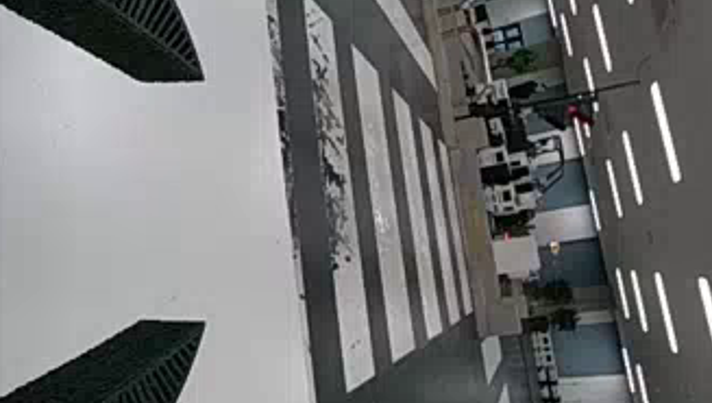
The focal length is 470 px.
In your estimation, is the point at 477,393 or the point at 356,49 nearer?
the point at 356,49

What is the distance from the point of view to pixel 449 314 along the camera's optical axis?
15.831ft

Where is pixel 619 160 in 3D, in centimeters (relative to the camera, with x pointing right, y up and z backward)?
(502.7, 79.1, -882.2)

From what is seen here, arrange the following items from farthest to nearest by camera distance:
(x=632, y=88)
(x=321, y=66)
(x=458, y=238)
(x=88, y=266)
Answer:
(x=632, y=88) > (x=458, y=238) > (x=321, y=66) > (x=88, y=266)

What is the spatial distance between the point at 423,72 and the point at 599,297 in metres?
10.73

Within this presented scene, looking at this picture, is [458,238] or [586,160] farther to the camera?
[586,160]

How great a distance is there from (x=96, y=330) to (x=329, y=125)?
2.51m

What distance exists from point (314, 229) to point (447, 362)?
267.6 centimetres

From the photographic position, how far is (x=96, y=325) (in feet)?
1.14

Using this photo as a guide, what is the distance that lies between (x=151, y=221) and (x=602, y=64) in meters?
9.88

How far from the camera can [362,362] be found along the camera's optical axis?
261.3cm

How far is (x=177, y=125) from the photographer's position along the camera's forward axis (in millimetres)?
463

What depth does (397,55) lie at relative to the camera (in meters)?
4.75

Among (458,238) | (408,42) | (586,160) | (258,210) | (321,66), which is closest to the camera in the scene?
(258,210)

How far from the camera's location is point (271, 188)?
598 millimetres

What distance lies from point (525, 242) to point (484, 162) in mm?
1736

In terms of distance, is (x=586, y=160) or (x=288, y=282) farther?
(x=586, y=160)

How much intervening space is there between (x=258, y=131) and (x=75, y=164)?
0.26 metres

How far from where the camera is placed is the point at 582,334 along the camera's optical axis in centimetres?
1349.1

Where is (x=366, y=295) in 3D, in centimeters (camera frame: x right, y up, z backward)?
(6.7, -56.4, -285.6)

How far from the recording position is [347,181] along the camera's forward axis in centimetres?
287.7

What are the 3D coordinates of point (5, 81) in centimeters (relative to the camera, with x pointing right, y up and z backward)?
(-23.3, 8.0, -31.9)

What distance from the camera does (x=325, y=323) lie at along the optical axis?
7.521ft
